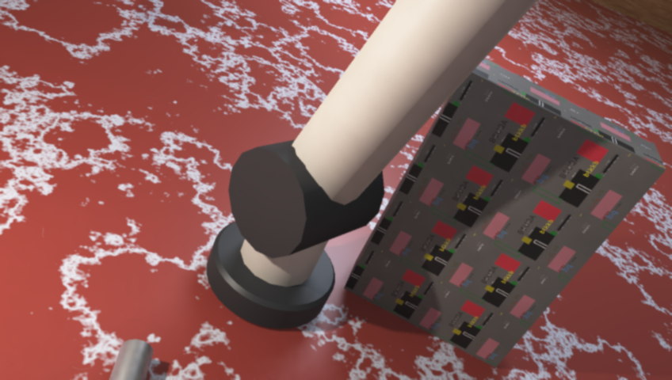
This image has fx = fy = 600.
What depth would a depth sensor at the camera report for pixel (36, 47)? Reply in plain English.
I'd say 0.82 metres.
What distance separates the box at (500, 211) from the camera? Reply in plain English.
Maybe 0.58 metres.
In terms of depth, which comes first from the camera: pixel (527, 0) or pixel (555, 146)? Reply in plain English.
Pixel (527, 0) is nearer the lens.
What is the distance between the camera and pixel (548, 316)? Reply in plain English.
Maybe 0.79 metres.
